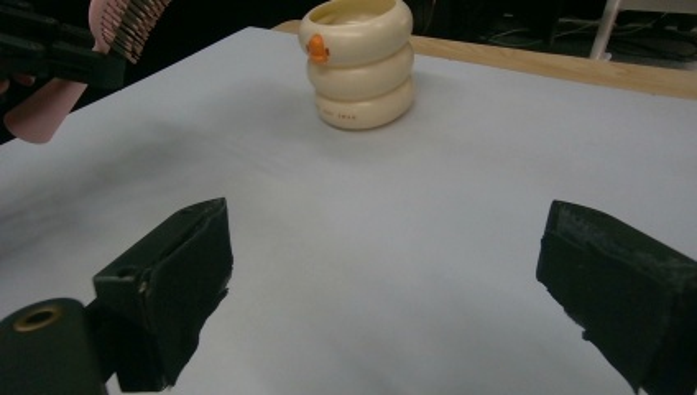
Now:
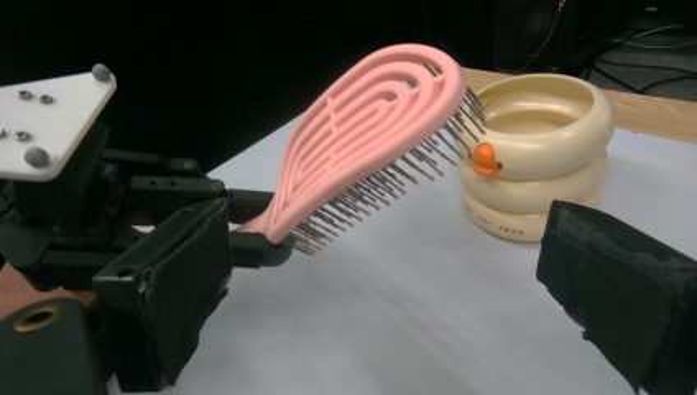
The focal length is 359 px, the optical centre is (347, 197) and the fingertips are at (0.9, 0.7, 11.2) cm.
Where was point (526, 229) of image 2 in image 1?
[359, 115]
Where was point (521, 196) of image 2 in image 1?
[351, 83]
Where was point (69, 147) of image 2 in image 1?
out of view
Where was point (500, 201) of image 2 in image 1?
[336, 91]
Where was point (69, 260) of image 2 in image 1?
out of view
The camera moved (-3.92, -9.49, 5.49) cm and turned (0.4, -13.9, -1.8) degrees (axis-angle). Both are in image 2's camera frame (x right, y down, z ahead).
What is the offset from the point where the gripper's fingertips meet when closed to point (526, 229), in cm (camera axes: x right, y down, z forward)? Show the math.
In image 1: (359, 115)
Lens distortion: small
Corrected for the turn = (359, 115) rotated by (-0.4, 13.9, 1.8) degrees = (451, 116)
Shift in y = 116 − 229 = -113 px
Pixels from centre = 116 − 197 = -81 px
Depth = (focal length × move down − pixels from centre × move ahead) ÷ shift = (359 × (-9.49) − (-81) × 5.49) ÷ (-113) = (-3406.91 − (-444.69)) ÷ (-113) = -2962.22 ÷ (-113) = 26.2 cm
Right of the camera ≈ 13.2 cm
Down from the camera ≈ 2.4 cm
Offset = (right, down, depth) − fingertips = (13.2, 2.4, 26.2) − (0.9, 0.7, 11.2) = (12.3, 1.7, 15.0) cm
If I closed now, would that point be between the fingertips? no
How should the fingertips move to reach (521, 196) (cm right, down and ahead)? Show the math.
In image 1: (351, 83)
Lens distortion: small
Corrected for the turn = (351, 83) rotated by (-0.4, 13.9, 1.8) degrees = (444, 84)
Shift in y = 84 − 196 = -112 px
Pixels from centre = 84 − 197 = -113 px
Depth = (focal length × move down − pixels from centre × move ahead) ÷ shift = (359 × (-9.49) − (-113) × 5.49) ÷ (-112) = (-3406.91 − (-620.37)) ÷ (-112) = -2786.54 ÷ (-112) = 24.9 cm
Right of the camera = (x − centre x) × depth ÷ focal length = (521 − 347) × 24.9 ÷ 359 = 12.1 cm
Down from the camera = (y − centre y) × depth ÷ focal length = (196 − 197) × 24.9 ÷ 359 = -0.1 cm
Offset = (right, down, depth) − fingertips = (12.1, -0.1, 24.9) − (0.9, 0.7, 11.2) = (11.2, -0.8, 13.7) cm
If I closed now, would that point be between the fingertips? no
